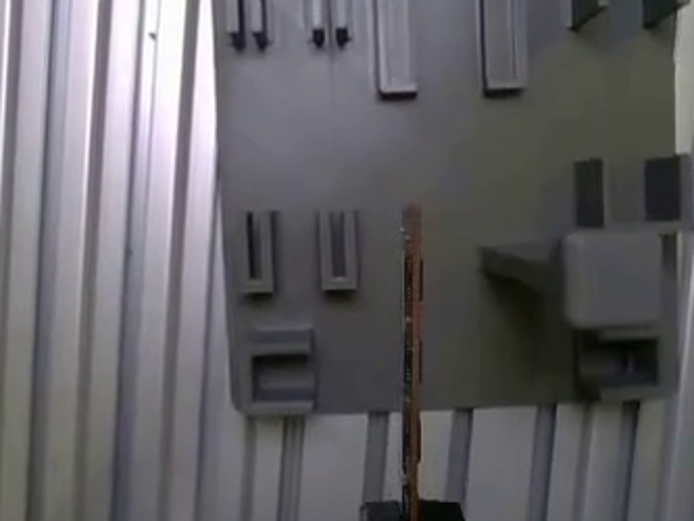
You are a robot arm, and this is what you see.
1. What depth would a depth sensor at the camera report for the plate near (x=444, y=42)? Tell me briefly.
Its depth is about 14.5 inches.
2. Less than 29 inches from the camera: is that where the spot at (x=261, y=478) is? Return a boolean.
true
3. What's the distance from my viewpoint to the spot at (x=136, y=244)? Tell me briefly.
Around 14.8 inches.
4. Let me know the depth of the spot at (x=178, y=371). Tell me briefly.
Roughly 14.9 inches.
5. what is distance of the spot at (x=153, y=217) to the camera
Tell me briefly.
About 14.8 inches from the camera.
